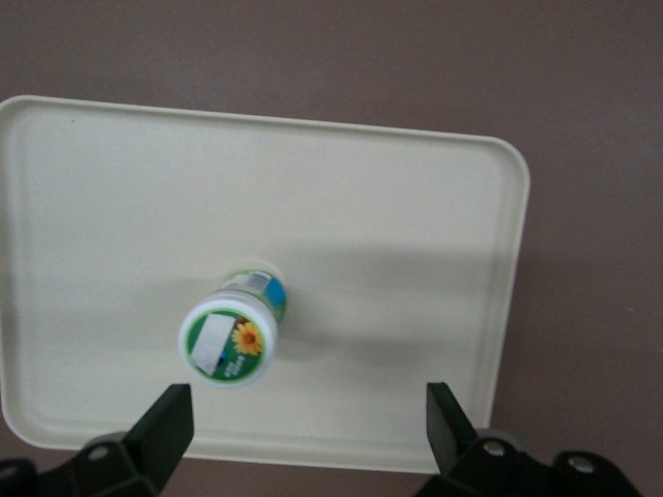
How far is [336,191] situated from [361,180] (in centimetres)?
2.0

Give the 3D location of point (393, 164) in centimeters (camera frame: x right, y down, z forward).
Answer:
(4.1, -6.2, 29.1)

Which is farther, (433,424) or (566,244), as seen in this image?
(566,244)

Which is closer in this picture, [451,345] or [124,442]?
[124,442]

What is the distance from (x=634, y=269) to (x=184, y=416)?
336 mm

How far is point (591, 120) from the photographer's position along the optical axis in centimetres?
28.9

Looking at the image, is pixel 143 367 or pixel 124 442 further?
pixel 143 367

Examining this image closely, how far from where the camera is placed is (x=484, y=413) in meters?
0.321

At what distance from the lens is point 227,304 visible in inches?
8.76

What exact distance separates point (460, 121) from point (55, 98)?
28.5 cm

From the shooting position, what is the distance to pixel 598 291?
0.312 meters

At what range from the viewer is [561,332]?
0.318m

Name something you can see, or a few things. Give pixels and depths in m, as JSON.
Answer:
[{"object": "green gum", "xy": [230, 333], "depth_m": 0.224}]

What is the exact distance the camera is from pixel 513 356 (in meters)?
0.320

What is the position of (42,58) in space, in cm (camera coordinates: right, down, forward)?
(-20.5, -13.4, 27.7)

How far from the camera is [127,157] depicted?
0.945 ft

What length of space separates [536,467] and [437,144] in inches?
9.17

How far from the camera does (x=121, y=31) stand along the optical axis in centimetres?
27.5
